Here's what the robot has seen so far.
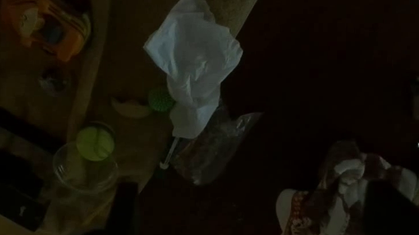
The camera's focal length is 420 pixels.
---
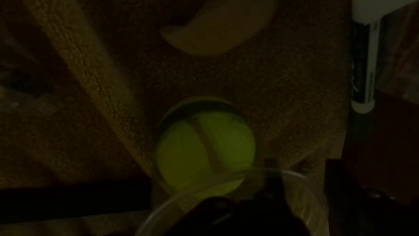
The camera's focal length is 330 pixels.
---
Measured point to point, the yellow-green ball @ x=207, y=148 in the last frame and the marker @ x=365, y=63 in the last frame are 5 inches apart.
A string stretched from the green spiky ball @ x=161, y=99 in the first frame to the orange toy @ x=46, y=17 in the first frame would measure 8 inches.
